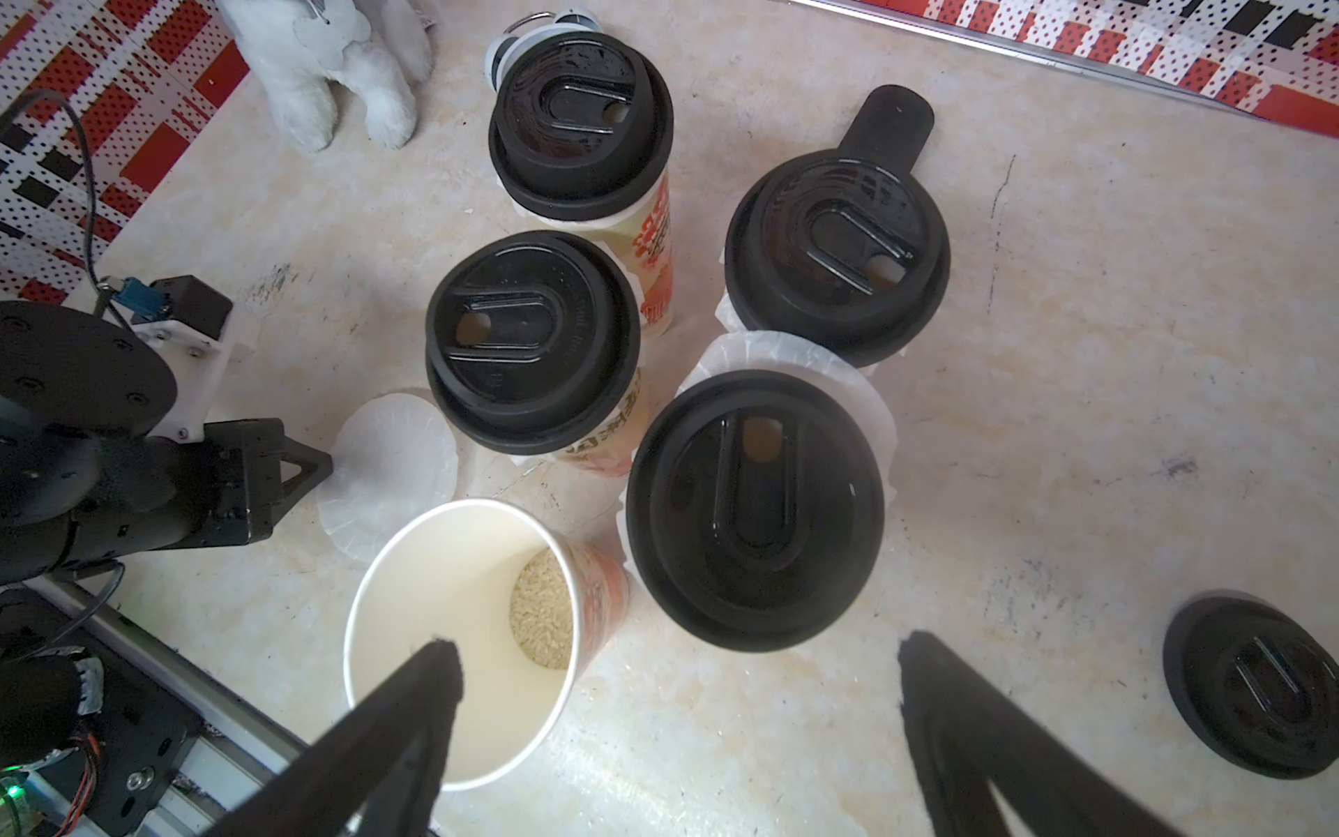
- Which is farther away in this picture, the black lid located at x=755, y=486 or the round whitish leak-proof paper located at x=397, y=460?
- the round whitish leak-proof paper
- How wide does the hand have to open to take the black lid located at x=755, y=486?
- roughly 0.086 metres
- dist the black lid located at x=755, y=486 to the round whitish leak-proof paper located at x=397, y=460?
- roughly 0.323 metres
